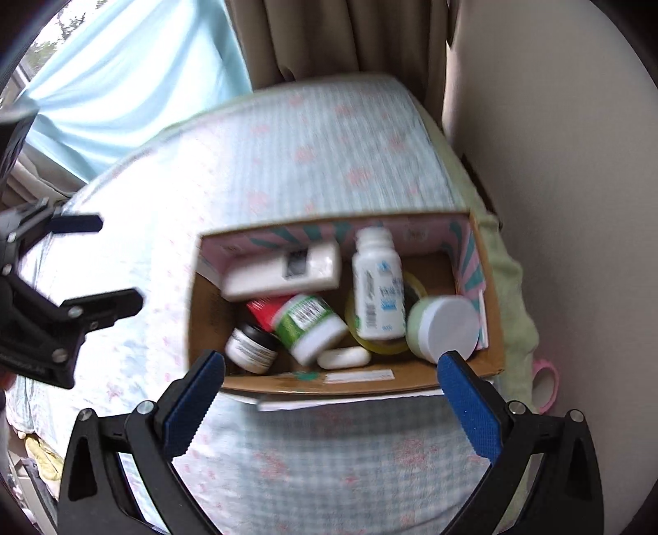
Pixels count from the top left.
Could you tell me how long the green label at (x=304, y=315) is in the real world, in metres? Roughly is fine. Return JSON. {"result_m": 0.06}
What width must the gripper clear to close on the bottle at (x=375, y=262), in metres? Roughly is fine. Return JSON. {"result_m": 0.05}
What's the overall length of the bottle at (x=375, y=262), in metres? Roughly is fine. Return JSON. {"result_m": 0.11}
